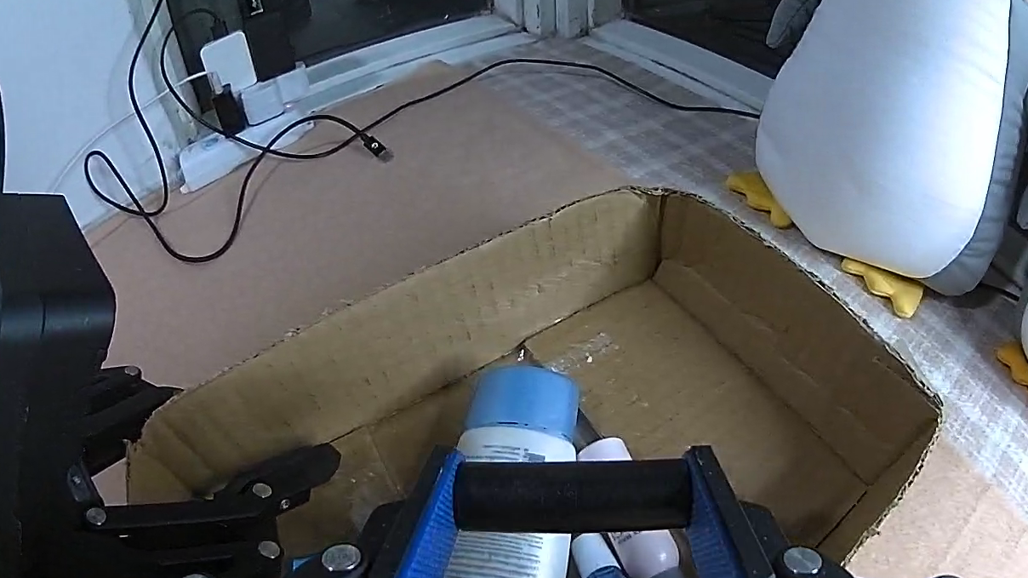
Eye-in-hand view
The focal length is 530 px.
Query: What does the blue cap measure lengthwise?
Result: 1.6 inches
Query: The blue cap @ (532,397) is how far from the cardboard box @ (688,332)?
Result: 3.6 inches
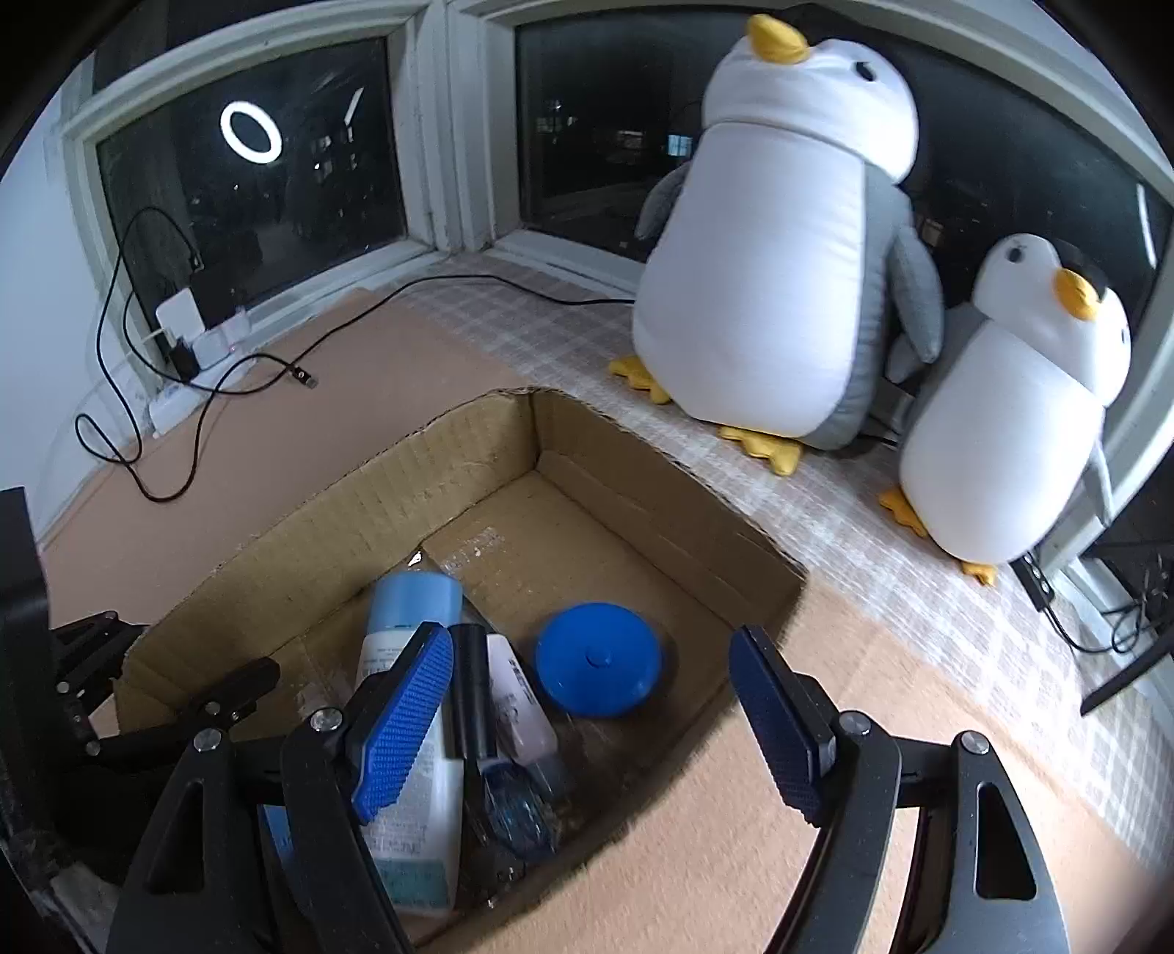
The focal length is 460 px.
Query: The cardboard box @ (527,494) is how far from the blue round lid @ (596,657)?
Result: 4.1 inches
